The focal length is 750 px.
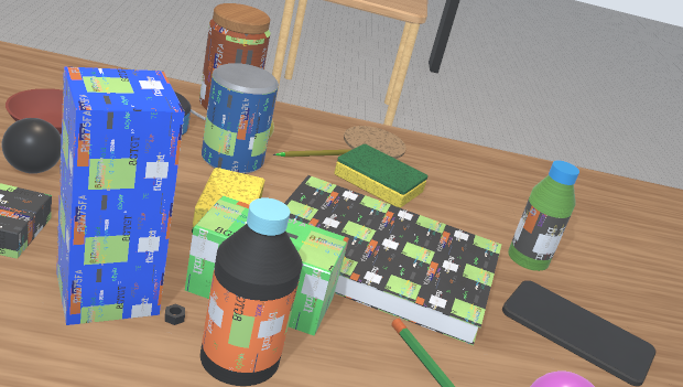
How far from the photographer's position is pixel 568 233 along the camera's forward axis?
93.0cm

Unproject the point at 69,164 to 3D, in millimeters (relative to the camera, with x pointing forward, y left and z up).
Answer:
(562, 199, 21)

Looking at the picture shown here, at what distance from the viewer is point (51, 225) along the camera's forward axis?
2.380 feet

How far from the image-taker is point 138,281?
0.622 metres

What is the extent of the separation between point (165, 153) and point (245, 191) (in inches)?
8.86

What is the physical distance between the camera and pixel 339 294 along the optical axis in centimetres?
72.6

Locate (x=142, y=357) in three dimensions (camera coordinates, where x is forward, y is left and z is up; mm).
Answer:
(606, 158, -130)

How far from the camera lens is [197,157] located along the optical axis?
2.930ft

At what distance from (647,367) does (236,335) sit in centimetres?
40.8

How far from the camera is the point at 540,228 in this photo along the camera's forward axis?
2.665ft

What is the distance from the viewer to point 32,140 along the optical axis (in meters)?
0.758

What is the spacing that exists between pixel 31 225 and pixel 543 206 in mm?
509

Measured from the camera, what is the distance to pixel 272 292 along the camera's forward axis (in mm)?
557

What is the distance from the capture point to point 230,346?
22.89 inches

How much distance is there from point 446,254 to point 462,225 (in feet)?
0.368

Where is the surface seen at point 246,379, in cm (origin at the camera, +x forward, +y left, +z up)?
(59.9, 7.5, -14.7)

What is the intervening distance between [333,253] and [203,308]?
0.411ft
